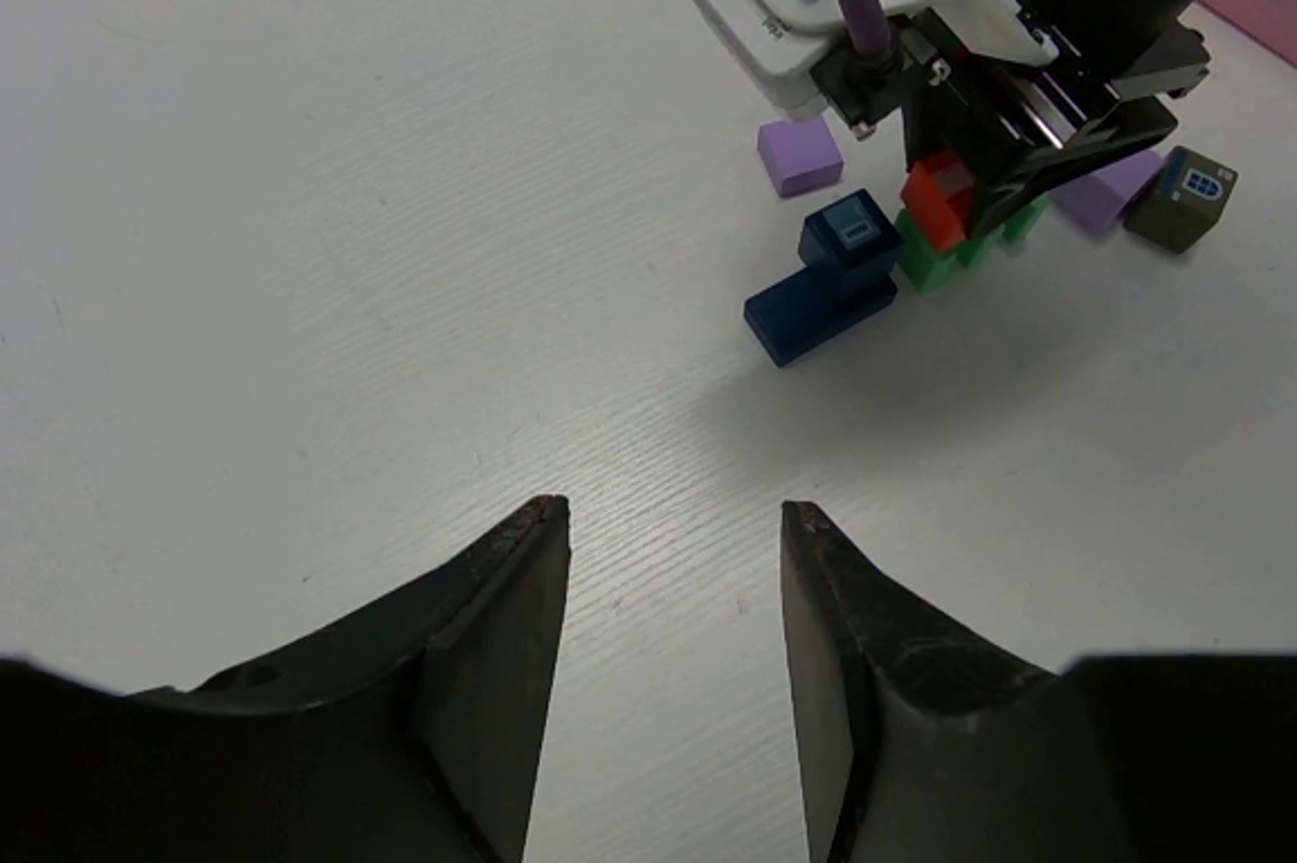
Is the breadth of the cube at 1185,198 smaller than 2 centimetres? Write 1 for yes and 0 for no. -> 0
what is distance of the red-orange block at 936,196 to the camera
I need it in centimetres. Write numbers in words. -> Thirty-three centimetres
what's the real distance the cube at 1185,198 to the red-orange block at 936,196
I need it in centimetres. Write numbers in words. -> Twelve centimetres
What is the depth value of the purple block at 801,158? I need it in centimetres. Write numbers in words. -> Thirty-nine centimetres
